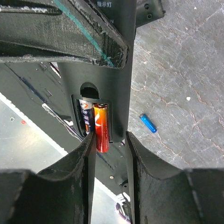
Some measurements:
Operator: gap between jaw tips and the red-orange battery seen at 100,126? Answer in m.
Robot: approx. 0.020 m
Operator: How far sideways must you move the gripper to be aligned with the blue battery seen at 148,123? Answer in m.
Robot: right: 0.068 m
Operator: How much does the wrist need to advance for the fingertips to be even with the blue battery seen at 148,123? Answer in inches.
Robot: approx. 4.5 in
